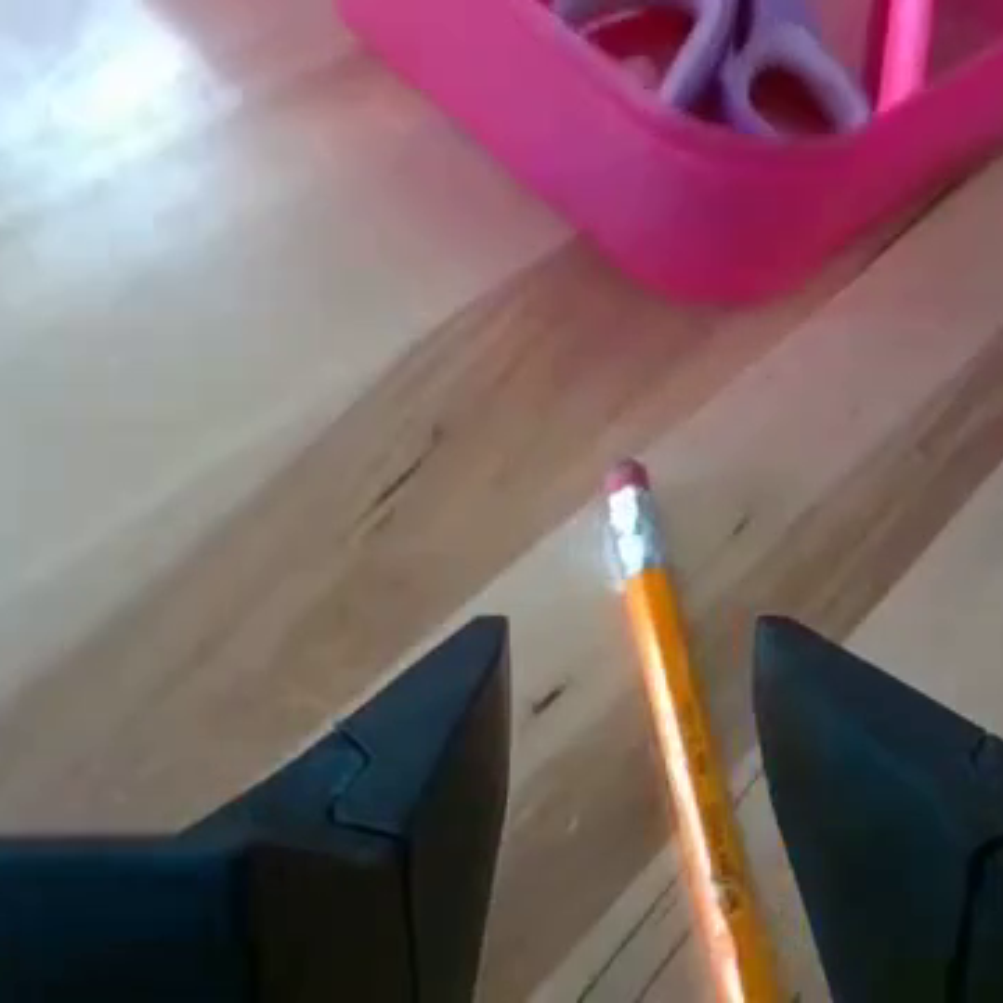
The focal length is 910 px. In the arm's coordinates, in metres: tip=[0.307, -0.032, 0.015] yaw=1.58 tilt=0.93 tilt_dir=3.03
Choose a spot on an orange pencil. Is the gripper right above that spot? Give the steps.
Orange pencil: at (672, 709)
Going straight down, the gripper lands at: (604, 733)
Gap right in the image ≈ 0.009 m
Gap up in the image ≈ 0.002 m
Image right, in the arm's axes = (cos(yaw), sin(yaw)) = (cos(1.58), sin(1.58)) = (-0.009, 1.000)
Image up, in the arm's axes = (-sin(yaw), cos(yaw)) = (-1.000, -0.009)
Move = gap right * image right + gap up * image up = 0.009 * (-0.009, 1.000) + 0.002 * (-1.000, -0.009) = (-0.002, 0.009) m
Goal = tip + move = (0.307, -0.032) + (-0.002, 0.009) = (0.305, -0.023) m
Length of the move = sqrt((-0.002)^2 + 0.009^2) = 0.009 m
Lined up (within 0.02 m)? 0.009 < 0.02, so yes
